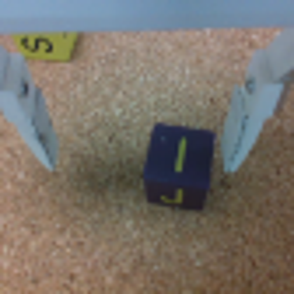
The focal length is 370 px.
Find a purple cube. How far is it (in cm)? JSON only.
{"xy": [176, 166], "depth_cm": 17.9}
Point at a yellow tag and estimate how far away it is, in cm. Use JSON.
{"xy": [57, 47], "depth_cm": 26.4}
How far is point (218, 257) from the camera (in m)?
0.202
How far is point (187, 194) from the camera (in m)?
0.188
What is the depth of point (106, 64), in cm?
27.1
